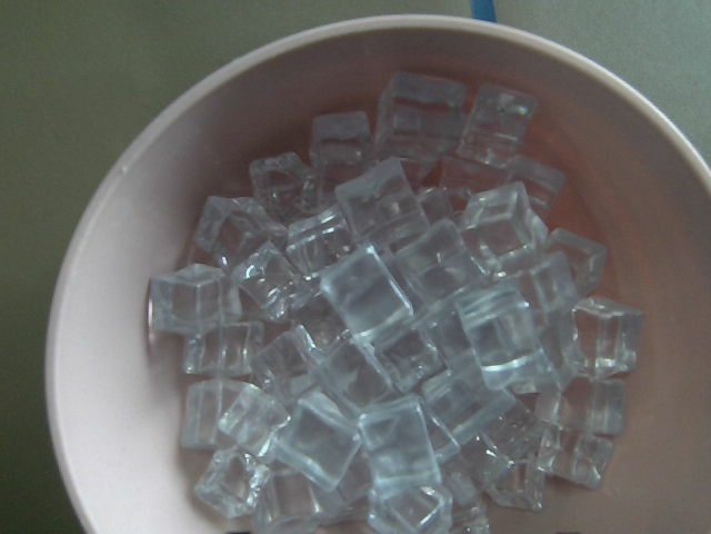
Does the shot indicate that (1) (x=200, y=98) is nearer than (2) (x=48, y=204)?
Yes

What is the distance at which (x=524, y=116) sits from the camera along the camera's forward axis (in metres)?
0.160

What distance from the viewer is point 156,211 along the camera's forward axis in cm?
16.0

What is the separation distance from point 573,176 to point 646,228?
0.030m

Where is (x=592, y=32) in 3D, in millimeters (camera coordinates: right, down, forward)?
(105, -103, 228)

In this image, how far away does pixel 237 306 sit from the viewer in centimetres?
18.9

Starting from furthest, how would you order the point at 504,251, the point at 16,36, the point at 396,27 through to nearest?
the point at 16,36 → the point at 504,251 → the point at 396,27

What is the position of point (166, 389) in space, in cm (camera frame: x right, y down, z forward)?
(-7.1, 4.6, 19.1)

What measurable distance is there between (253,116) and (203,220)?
4.7 cm

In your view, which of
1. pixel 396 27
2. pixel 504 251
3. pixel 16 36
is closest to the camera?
pixel 396 27

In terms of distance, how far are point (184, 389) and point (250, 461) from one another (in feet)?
0.124

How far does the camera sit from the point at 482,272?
0.178 m

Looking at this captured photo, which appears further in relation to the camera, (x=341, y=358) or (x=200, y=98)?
(x=341, y=358)

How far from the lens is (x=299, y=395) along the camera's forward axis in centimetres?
18.7

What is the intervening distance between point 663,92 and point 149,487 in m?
0.264

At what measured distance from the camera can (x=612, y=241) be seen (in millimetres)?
187

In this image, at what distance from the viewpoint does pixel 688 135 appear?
0.234m

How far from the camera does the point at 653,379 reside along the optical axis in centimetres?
18.4

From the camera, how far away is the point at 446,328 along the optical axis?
181 millimetres

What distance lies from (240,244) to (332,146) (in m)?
0.049

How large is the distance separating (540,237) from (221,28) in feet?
0.529

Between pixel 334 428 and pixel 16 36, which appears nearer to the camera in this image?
pixel 334 428

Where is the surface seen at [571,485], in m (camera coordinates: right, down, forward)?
(0.082, 0.084, 0.195)
